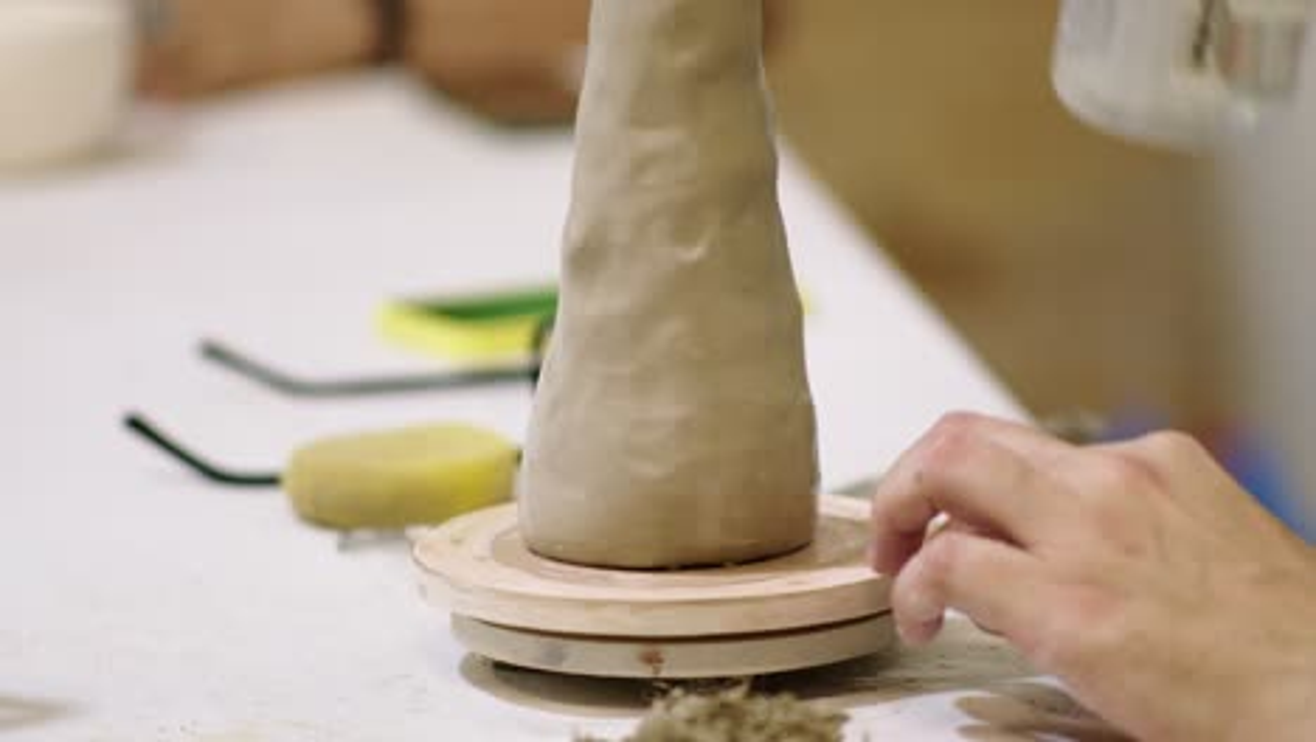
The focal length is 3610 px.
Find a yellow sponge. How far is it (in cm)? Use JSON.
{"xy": [400, 476], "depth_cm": 146.9}
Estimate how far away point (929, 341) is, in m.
1.813
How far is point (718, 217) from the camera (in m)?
1.256
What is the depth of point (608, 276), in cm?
126.7
